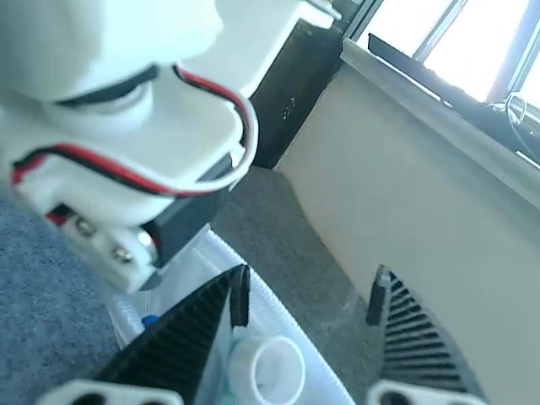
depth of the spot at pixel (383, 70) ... 59.0 centimeters.
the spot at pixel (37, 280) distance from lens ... 30.9 centimeters.
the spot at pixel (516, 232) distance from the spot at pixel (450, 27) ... 45.1 centimeters.
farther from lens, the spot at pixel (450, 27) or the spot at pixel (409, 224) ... The spot at pixel (450, 27).
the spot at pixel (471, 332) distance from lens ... 44.7 centimeters.
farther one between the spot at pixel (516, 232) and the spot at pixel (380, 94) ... The spot at pixel (380, 94).
